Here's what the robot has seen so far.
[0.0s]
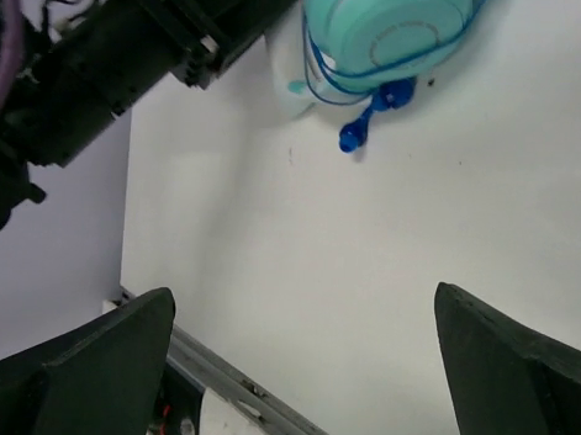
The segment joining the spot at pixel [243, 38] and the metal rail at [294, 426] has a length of 10.8 inches.
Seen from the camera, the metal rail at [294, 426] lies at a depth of 13.9 inches.
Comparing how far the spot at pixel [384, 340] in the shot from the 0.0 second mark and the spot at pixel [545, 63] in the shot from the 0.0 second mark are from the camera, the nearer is the spot at pixel [545, 63] in the shot from the 0.0 second mark.
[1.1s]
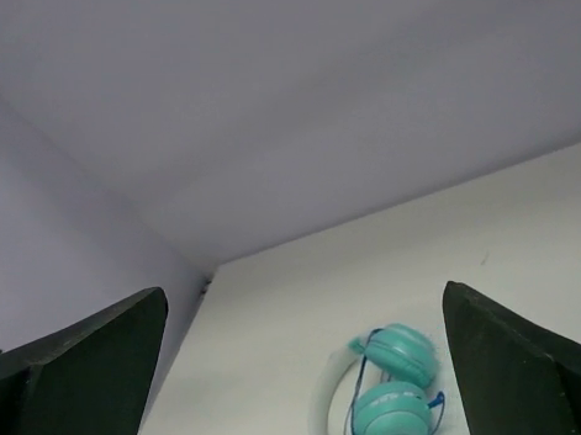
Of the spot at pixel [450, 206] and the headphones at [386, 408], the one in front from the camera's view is the headphones at [386, 408].
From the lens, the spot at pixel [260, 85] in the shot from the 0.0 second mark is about 16.8 inches away.
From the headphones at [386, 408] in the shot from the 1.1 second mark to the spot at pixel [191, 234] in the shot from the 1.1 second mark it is 28.3 inches.
